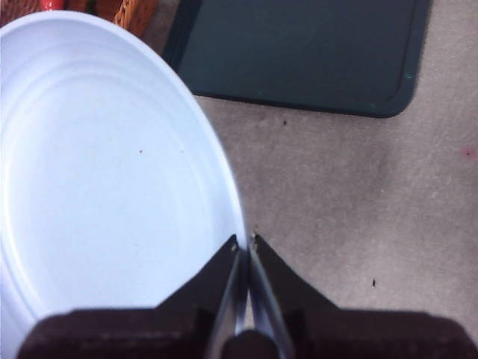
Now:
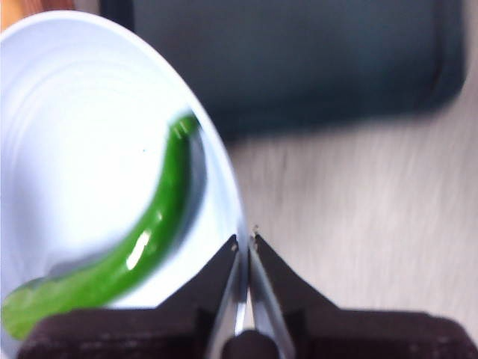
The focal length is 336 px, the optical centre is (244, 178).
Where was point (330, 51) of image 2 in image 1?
[338, 58]
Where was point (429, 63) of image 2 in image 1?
[395, 82]
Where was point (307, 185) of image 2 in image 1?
[296, 140]
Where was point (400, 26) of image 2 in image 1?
[384, 56]
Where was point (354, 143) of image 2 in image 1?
[336, 120]
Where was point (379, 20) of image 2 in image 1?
[373, 49]
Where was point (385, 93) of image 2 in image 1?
[364, 92]
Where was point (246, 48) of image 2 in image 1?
[283, 41]
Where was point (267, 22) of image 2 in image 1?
[302, 30]
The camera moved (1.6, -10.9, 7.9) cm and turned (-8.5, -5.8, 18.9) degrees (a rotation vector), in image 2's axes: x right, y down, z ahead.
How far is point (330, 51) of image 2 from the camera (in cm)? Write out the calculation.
Same point in image 1: (338, 58)
Lens distortion: small
Corrected for the turn = (338, 58) rotated by (8.5, 5.8, -18.9) degrees = (326, -39)
Shift in y = -39 - 51 = -90 px
Pixels from centre = -39 - 178 = -217 px
Depth = (focal length × move down - pixels from centre × move ahead) / shift = (336 × (-10.9) - (-217) × 7.9) / (-90) = (-3662.4 - (-1714.3)) / (-90) = -1948.1 / (-90) = 21.6 cm
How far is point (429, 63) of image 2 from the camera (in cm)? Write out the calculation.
Same point in image 1: (395, 82)
Lens distortion: small
Corrected for the turn = (395, 82) rotated by (8.5, 5.8, -18.9) degrees = (396, -37)
Shift in y = -37 - 63 = -100 px
Pixels from centre = -37 - 178 = -215 px
Depth = (focal length × move down - pixels from centre × move ahead) / shift = (336 × (-10.9) - (-215) × 7.9) / (-100) = (-3662.4 - (-1698.5)) / (-100) = -1963.9 / (-100) = 19.6 cm
